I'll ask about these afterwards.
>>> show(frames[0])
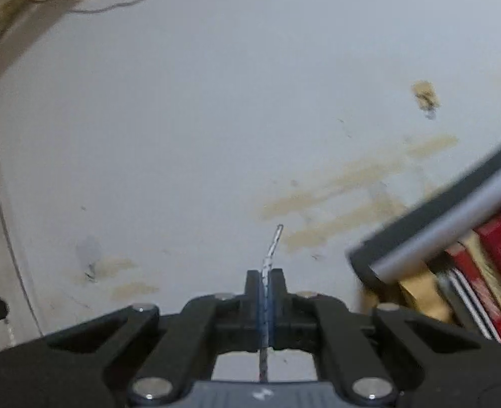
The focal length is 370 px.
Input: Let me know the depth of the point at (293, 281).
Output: roughly 57.3 centimetres
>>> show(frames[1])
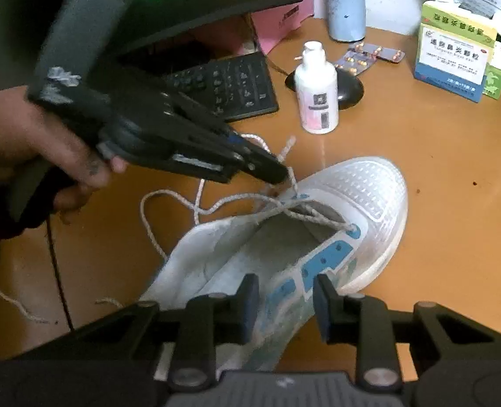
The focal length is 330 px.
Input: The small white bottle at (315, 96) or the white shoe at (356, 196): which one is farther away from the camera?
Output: the small white bottle
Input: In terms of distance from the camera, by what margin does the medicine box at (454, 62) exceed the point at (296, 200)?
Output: roughly 8.7 centimetres
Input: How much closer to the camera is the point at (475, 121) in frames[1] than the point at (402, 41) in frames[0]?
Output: 16.5 centimetres
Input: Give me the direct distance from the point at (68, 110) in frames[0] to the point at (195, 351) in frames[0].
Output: roughly 86.3 centimetres
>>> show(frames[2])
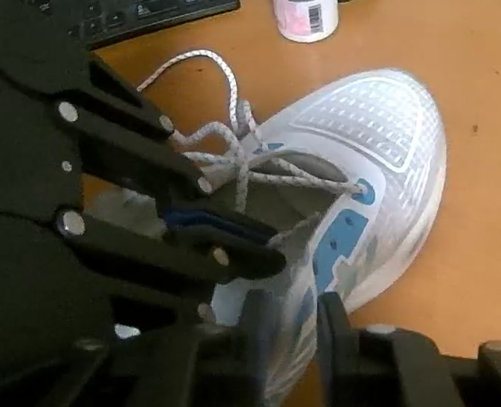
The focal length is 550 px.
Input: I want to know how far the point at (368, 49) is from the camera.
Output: roughly 37.3 centimetres
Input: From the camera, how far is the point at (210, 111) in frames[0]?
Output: roughly 63.1 centimetres
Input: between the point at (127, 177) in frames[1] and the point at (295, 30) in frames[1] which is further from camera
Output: the point at (295, 30) in frames[1]
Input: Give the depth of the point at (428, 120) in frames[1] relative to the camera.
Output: roughly 35.3 centimetres
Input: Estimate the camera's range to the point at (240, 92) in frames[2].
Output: roughly 37.0 centimetres
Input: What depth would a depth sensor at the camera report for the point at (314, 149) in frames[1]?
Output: roughly 36.2 centimetres
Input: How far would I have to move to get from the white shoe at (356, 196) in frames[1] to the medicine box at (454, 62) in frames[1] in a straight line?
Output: roughly 26.8 centimetres
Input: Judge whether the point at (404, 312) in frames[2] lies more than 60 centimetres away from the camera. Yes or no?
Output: no
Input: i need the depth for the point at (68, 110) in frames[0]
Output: roughly 78.6 centimetres
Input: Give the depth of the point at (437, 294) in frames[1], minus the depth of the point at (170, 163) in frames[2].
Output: 4.4 centimetres
